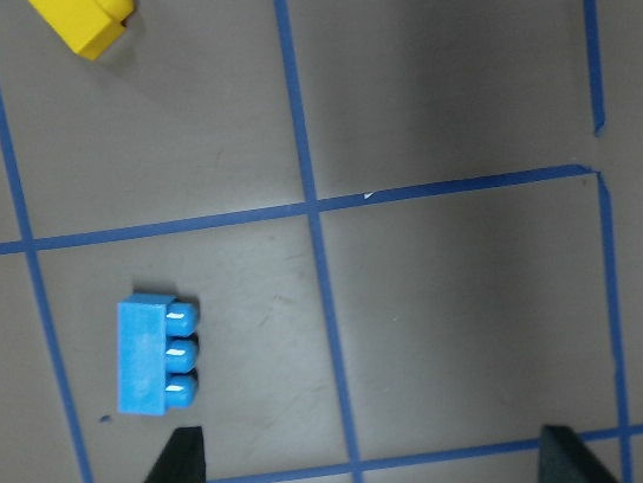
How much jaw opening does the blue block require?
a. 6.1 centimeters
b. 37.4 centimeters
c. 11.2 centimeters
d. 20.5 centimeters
a
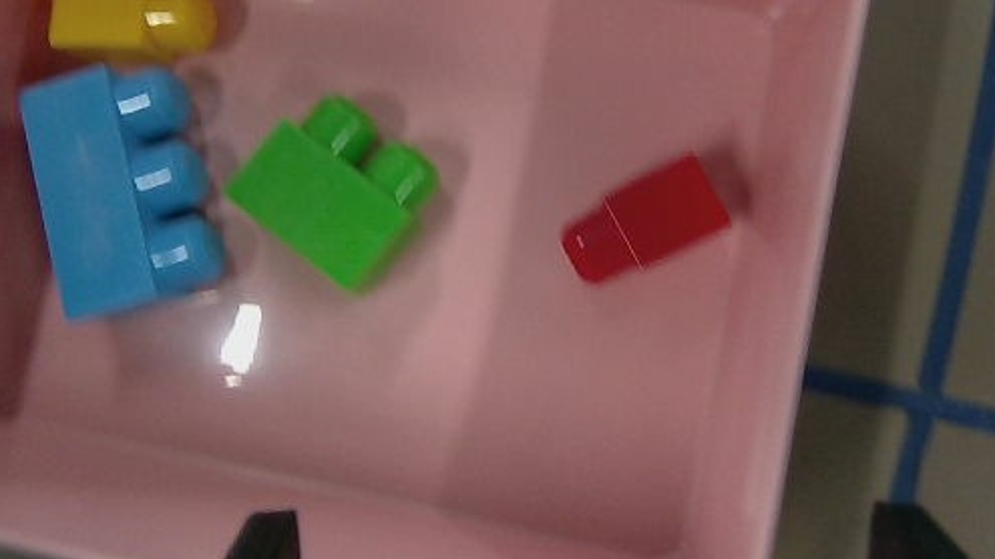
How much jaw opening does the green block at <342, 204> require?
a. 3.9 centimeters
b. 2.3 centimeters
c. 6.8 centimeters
c
